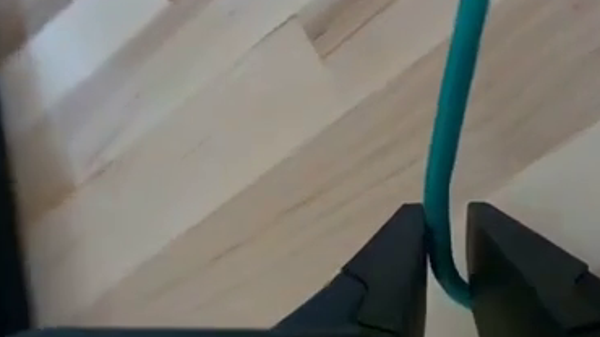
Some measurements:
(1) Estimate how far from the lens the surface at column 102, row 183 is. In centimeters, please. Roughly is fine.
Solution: It's 21 cm away.
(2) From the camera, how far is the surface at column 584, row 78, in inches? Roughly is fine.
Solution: Roughly 5 in.
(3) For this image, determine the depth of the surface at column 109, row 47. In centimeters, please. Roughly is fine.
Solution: That's 22 cm.
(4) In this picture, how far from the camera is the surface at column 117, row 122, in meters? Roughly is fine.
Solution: About 0.21 m from the camera.
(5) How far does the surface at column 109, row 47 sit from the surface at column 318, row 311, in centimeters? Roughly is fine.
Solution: Straight line: 19 cm.
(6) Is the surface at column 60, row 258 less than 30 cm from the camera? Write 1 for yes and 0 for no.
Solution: 1
